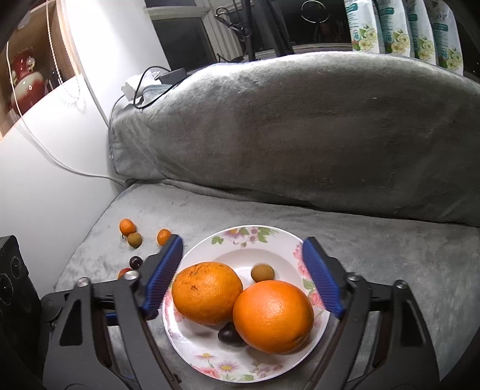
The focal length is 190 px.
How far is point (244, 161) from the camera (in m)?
0.241
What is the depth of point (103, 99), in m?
0.376
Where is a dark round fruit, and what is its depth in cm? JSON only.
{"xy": [229, 334], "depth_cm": 13.3}
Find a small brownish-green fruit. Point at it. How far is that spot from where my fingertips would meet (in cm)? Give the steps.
Where the fingertips would meet: at (242, 240), depth ~ 12.9 cm
Small brownish-green fruit: at (262, 273), depth ~ 18.3 cm
Forward = object depth - fingertip depth = 18.3 - 12.9 = 5.4 cm
Right of the fingertips ~ 2.3 cm
Down from the fingertips ~ 5.4 cm
Distance = sqrt(forward**2 + right**2 + down**2) = sqrt(5.4**2 + 2.3**2 + 5.4**2) = 8.0 cm
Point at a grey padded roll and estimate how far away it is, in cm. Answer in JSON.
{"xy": [300, 126], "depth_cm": 17.6}
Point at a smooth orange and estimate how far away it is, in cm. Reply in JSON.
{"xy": [273, 316], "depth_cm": 10.2}
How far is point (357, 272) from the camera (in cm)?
15.9
